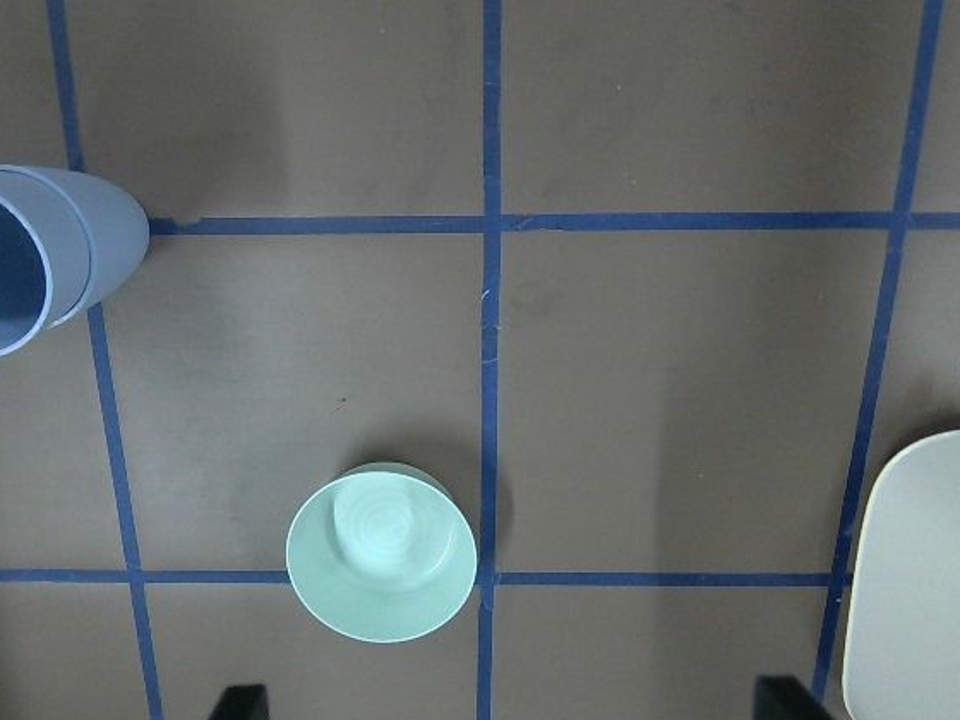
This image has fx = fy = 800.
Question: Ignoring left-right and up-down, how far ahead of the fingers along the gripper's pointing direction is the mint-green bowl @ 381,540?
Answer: 14.5 inches

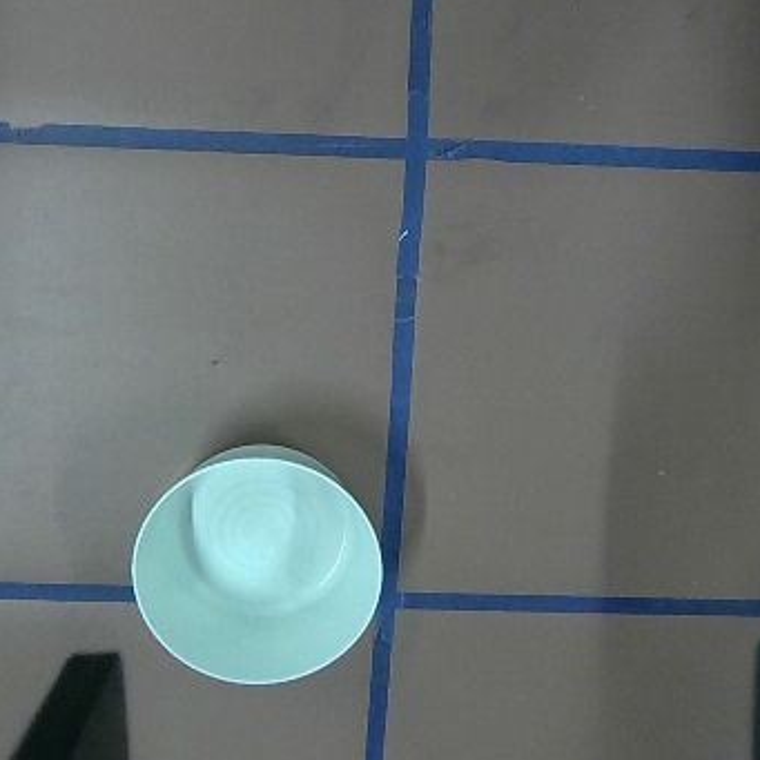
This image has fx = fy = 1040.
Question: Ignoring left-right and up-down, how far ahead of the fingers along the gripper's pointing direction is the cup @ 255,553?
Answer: 14.3 inches

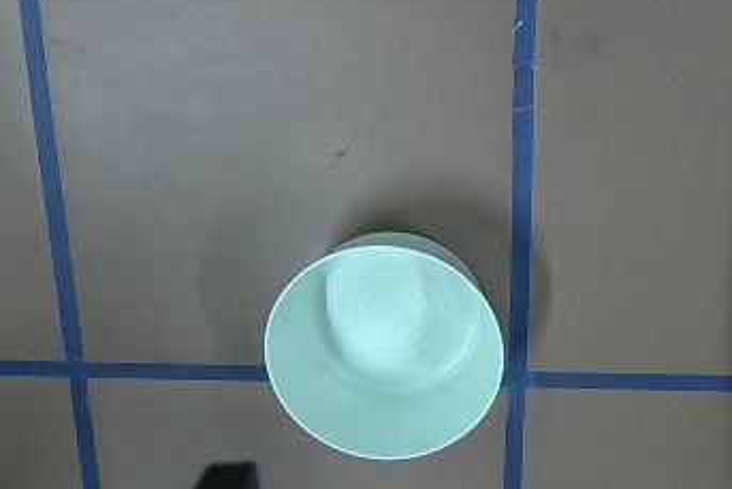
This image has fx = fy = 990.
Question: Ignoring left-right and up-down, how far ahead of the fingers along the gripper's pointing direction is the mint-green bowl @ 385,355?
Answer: 14.5 inches

